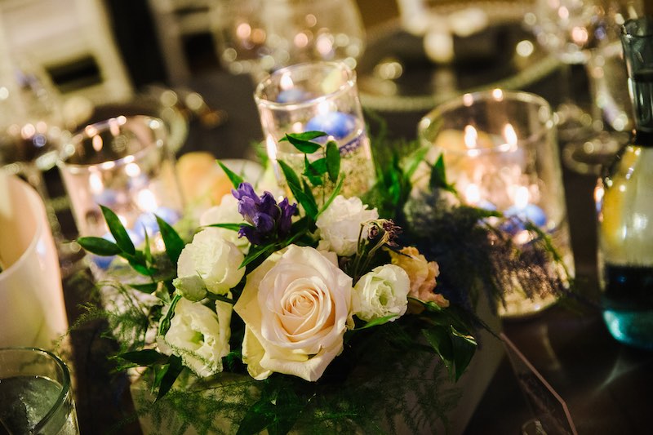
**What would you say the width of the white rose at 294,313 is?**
6.3 cm

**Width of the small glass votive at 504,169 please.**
8.2 cm

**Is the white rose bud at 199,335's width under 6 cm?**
Yes

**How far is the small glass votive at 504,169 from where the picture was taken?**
84.3 cm

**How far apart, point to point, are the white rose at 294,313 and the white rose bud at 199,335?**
7.1 cm

